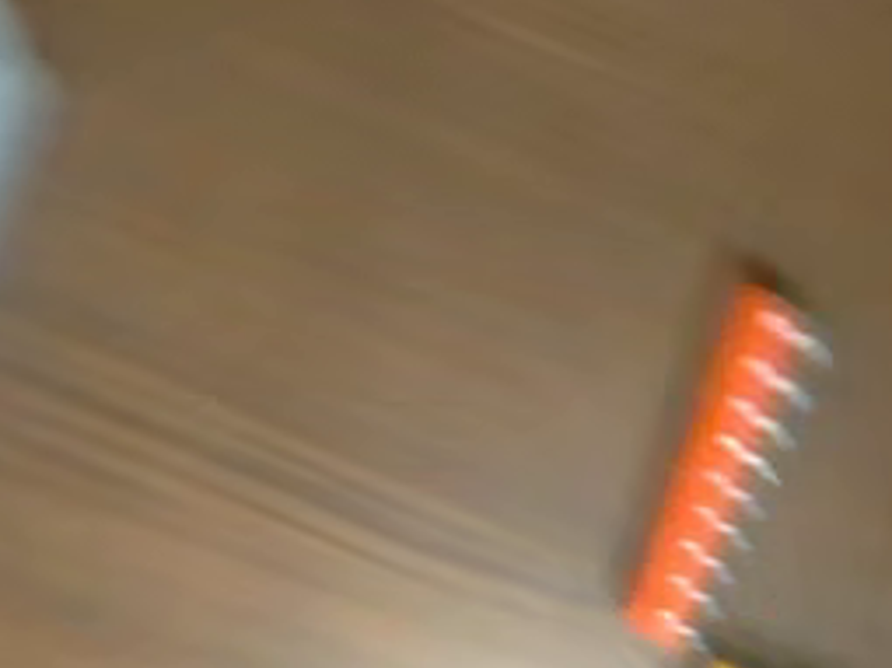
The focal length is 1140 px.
**wondering how long the orange bit strip at pixel (746, 389) is
(Unit: cm) Number only.**
12.3

**Can you tell how far the orange bit strip at pixel (746, 389) is from the camera, in cm? Number only.**
37.1

